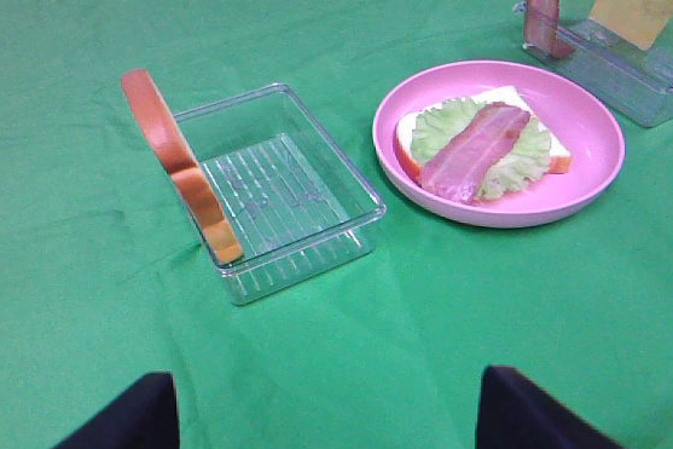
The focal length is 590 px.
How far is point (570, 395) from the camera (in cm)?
38.8
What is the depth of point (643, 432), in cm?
37.0
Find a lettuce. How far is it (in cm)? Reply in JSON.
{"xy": [527, 162], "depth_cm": 49.4}
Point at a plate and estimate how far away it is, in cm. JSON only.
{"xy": [575, 116], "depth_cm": 54.9}
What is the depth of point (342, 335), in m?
0.423
